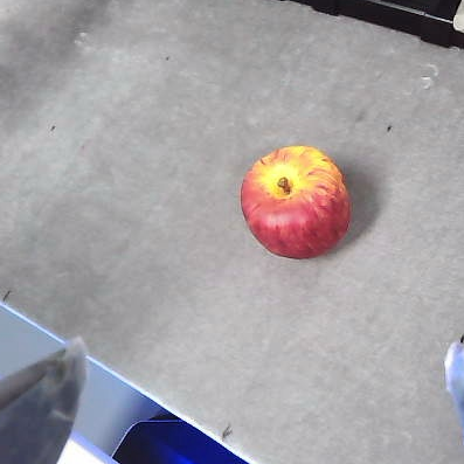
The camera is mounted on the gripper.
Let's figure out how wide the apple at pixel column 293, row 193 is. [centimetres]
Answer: The apple at pixel column 293, row 193 is roughly 6.7 centimetres across.
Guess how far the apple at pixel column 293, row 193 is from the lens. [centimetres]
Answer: The apple at pixel column 293, row 193 appears at a camera distance of 32.7 centimetres.
